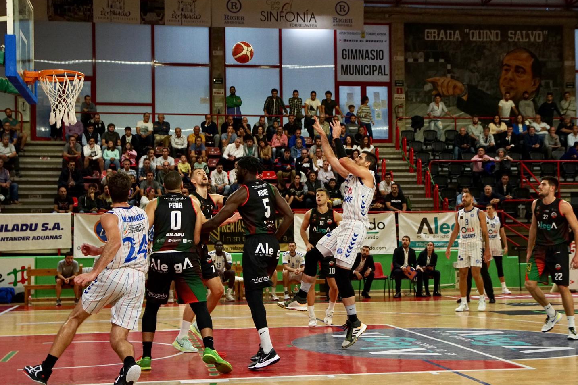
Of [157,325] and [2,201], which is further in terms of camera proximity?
[2,201]

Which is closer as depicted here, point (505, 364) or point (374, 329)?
point (505, 364)

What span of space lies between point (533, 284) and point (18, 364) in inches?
285

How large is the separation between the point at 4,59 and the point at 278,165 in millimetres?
13990

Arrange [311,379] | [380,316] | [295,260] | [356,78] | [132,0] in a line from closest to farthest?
[311,379], [380,316], [295,260], [132,0], [356,78]

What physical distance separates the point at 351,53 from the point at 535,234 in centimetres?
2061

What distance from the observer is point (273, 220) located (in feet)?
25.7

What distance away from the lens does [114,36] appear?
2816 cm

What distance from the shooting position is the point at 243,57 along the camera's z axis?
26.6 meters

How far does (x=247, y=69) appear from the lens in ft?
94.8

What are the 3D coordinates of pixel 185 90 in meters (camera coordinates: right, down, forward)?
(-4.39, -4.30, 28.49)

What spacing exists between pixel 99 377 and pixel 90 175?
15403 mm

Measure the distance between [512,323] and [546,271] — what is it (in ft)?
5.71

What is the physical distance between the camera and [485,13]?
29794 millimetres

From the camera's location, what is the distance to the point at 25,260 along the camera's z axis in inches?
723

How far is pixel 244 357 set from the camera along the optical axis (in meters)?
8.30

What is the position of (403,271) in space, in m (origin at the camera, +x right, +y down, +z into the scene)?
(3.22, 2.23, 18.86)

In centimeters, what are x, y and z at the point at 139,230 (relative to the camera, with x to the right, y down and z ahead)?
(-153, 39, 687)

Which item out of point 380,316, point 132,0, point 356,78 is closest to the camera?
point 380,316

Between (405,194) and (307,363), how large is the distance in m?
17.6

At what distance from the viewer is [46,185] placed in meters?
23.6

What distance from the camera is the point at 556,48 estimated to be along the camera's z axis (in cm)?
3052

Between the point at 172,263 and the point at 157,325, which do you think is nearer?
the point at 172,263
